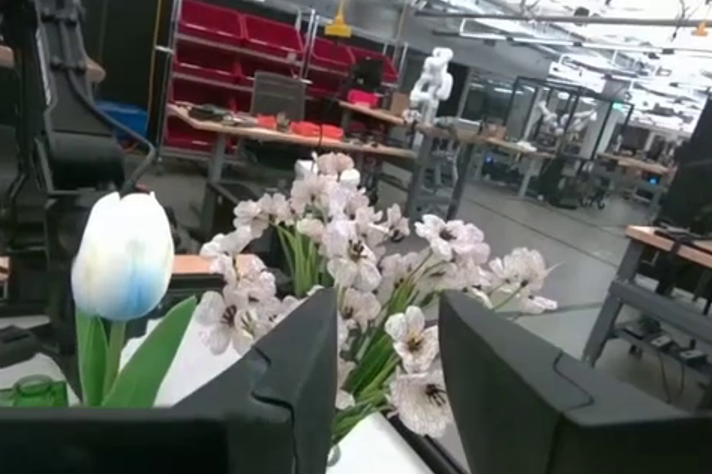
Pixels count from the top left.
> If y increases upward from the bottom of the image, is the y of the flower @ 126,248 minus the y of the broad leaf @ 137,384 negative or positive?
positive
> Trimming the picture strip by strip from its top, does the flower @ 126,248 survive longer than the broad leaf @ 137,384?
no
